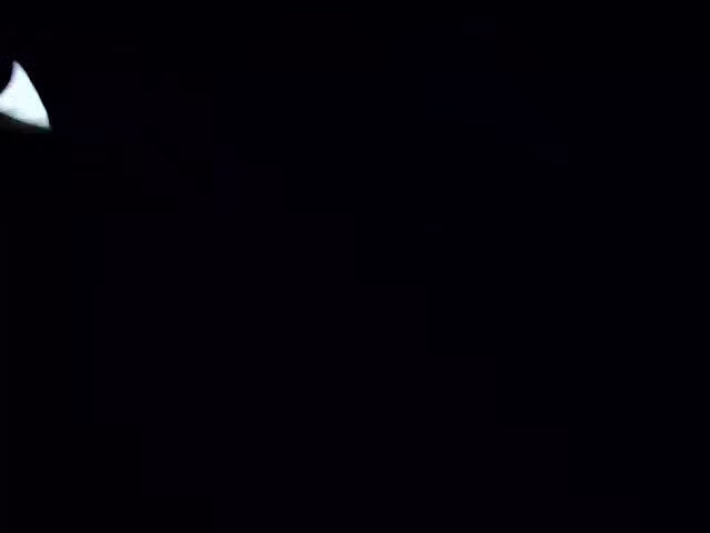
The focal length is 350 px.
Please report the distance between the lens and the surface at (51, 123).
A. 4.3 cm
B. 2.7 cm
C. 6.7 cm
D. 10.5 cm
Answer: D
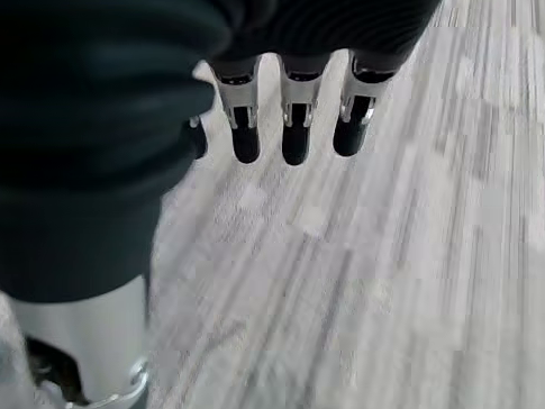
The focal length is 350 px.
Please report the distance between the lens and the surface at (6, 311).
A. 18.1 cm
B. 38.8 cm
Answer: B
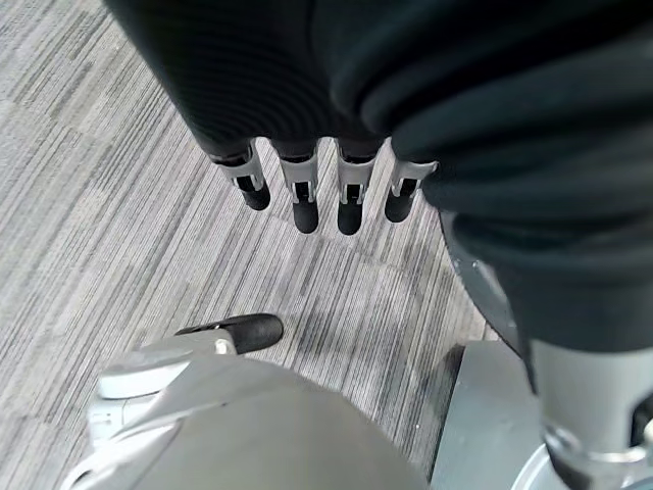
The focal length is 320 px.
Please report the distance between the lens and the surface at (210, 453).
A. 23.6 cm
B. 49.2 cm
C. 11.3 cm
Answer: C
